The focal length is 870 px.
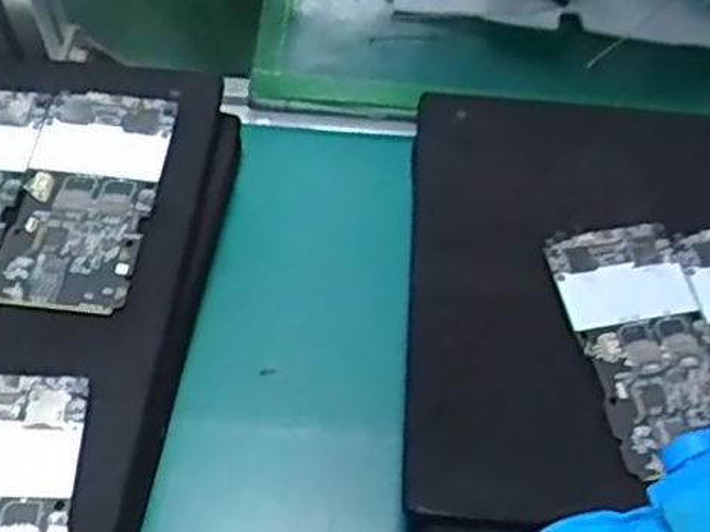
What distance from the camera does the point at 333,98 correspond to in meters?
0.541

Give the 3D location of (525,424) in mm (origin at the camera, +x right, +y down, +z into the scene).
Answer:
(81, 75, 410)

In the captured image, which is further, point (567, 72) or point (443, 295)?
point (567, 72)

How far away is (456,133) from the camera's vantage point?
0.491 metres

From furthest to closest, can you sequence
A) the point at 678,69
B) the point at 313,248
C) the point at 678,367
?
the point at 678,69, the point at 313,248, the point at 678,367

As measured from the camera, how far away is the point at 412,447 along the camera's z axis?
0.406 m

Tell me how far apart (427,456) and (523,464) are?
0.044m

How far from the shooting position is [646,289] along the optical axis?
1.438 ft

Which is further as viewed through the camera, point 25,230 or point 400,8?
point 400,8

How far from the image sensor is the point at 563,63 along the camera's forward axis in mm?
559

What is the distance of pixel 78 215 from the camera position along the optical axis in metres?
0.432

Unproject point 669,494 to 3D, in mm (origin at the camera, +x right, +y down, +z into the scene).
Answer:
(80, 58, 218)

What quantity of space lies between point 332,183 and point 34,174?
174mm

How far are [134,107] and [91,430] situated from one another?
0.182m

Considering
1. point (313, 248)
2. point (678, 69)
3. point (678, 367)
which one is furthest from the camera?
point (678, 69)

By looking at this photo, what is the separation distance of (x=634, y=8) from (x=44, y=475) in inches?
17.95

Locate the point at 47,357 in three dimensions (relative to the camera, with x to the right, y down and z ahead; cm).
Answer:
(-13.8, 4.1, 39.1)

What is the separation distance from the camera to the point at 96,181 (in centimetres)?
44.1

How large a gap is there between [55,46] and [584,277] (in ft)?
1.064

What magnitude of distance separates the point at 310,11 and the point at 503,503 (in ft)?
1.150

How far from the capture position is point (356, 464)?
440 millimetres

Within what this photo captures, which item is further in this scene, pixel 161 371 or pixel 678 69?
pixel 678 69

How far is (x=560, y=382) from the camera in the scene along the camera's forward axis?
41.8 centimetres
